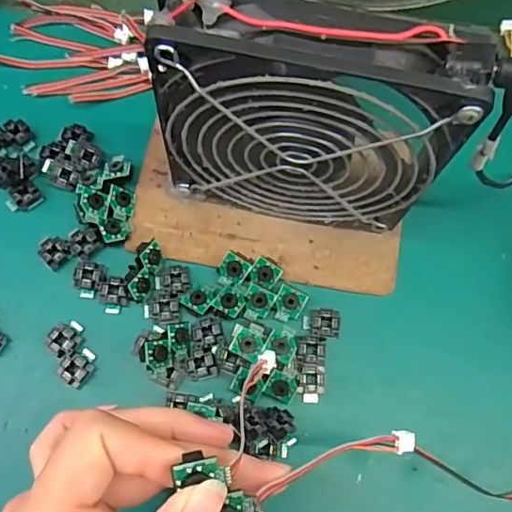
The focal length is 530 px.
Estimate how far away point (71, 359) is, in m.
0.259
